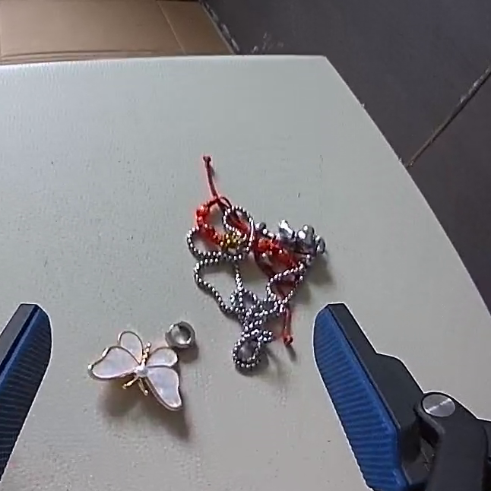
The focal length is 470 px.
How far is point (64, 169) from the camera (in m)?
0.240
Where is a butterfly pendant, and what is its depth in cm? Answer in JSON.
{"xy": [131, 361], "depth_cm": 18.7}
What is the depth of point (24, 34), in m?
0.958
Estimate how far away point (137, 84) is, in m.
0.292
